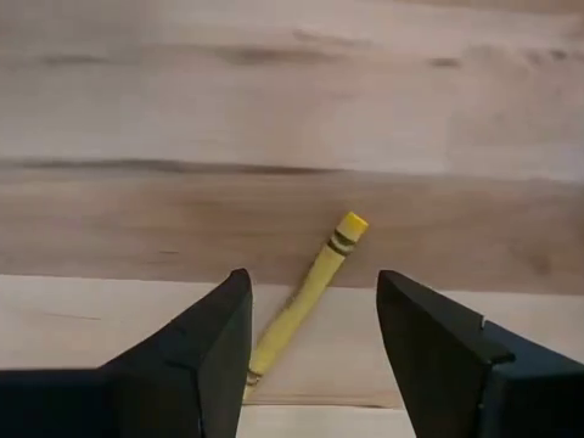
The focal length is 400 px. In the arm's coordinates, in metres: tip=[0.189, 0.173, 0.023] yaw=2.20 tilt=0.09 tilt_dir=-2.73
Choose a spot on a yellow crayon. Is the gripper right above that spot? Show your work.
Yellow crayon: at (347, 232)
Spot straight below the gripper: (311, 244)
Offset right in the image ≈ 0.014 m
Offset up in the image ≈ 0.005 m
Image right, in the arm's axes = (cos(yaw), sin(yaw)) = (cos(2.20), sin(2.20)) = (-0.589, 0.808)
Image up, in the arm's axes = (-sin(yaw), cos(yaw)) = (-0.808, -0.589)
Move = offset right · image right + offset up · image up = 0.014 · (-0.589, 0.808) + 0.005 · (-0.808, -0.589) = (-0.012, 0.008) m
New position = tip + move = (0.189, 0.173) + (-0.012, 0.008) = (0.177, 0.181) m
Distance to move = √((-0.012)² + 0.008²) = 0.014 m
Lined up (within 0.02 m)? 0.014 < 0.02, so yes
